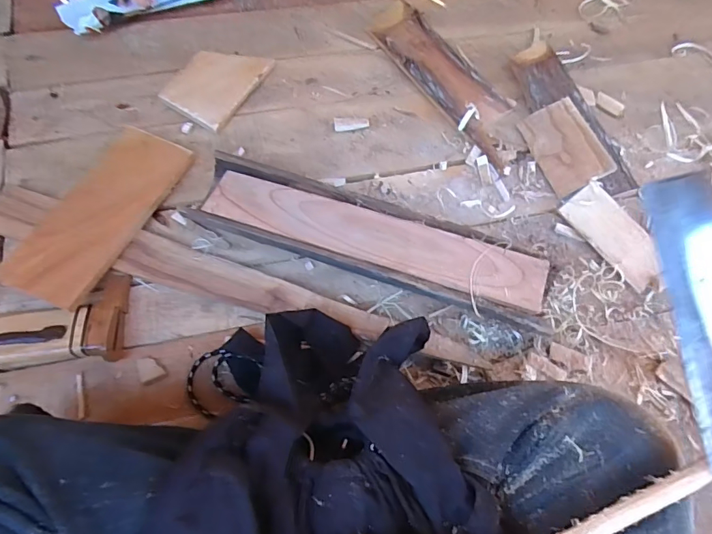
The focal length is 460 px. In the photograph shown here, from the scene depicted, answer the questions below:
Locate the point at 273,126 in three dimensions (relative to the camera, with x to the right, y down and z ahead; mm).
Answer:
(-113, -192, 627)

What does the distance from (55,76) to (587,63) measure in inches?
30.51

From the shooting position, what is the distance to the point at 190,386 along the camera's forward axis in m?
0.494

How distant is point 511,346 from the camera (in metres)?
0.531

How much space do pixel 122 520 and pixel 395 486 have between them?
0.172 m

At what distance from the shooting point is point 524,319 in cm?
49.1

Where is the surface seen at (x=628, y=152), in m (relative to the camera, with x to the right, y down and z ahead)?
(0.379, -0.159, 0.637)

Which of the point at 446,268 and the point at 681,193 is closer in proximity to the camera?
the point at 681,193

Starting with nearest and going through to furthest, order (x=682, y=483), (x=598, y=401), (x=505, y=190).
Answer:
(x=682, y=483) < (x=598, y=401) < (x=505, y=190)

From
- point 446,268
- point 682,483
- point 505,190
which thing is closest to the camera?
point 682,483

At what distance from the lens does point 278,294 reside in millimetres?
521

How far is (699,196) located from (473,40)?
53.9 cm

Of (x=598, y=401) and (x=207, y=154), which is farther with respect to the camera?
(x=207, y=154)

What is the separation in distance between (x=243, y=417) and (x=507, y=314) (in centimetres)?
29.3

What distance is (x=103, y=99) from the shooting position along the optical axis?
62.5 centimetres

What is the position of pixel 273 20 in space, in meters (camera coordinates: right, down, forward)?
(-0.125, -0.375, 0.696)

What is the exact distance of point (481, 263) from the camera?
499 millimetres

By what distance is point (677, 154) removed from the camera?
64.0 centimetres

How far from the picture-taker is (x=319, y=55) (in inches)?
26.59

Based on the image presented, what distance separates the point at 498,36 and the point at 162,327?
2.114 feet

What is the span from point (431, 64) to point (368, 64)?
0.303ft

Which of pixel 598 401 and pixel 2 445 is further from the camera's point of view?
pixel 598 401

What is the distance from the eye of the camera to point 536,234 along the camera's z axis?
59.0cm
